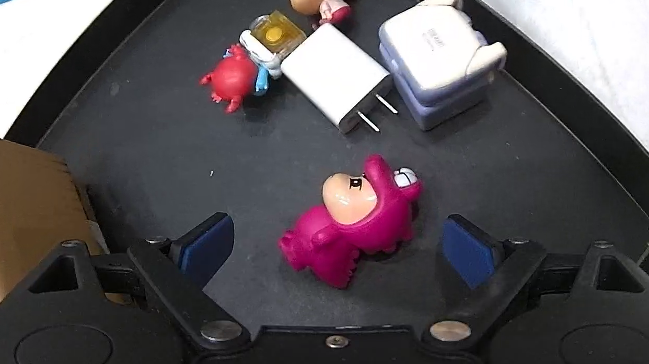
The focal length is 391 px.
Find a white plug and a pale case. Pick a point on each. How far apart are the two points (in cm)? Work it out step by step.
White plug: pixel (336, 73), depth ~ 18.6 cm
Pale case: pixel (435, 58), depth ~ 15.1 cm
Gap in the image plane ~ 4.0 cm
Depth gap = 18.6 - 15.1 = 3.5 cm
Straight-line distance = sqrt(gap in the image plane**2 + depth gap**2) = sqrt(4.0**2 + 3.5**2) = 5.3 cm
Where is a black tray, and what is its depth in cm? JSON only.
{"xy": [561, 177], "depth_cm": 15.9}
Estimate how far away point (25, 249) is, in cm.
13.0
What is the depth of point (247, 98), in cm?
21.5
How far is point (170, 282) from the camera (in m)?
0.070
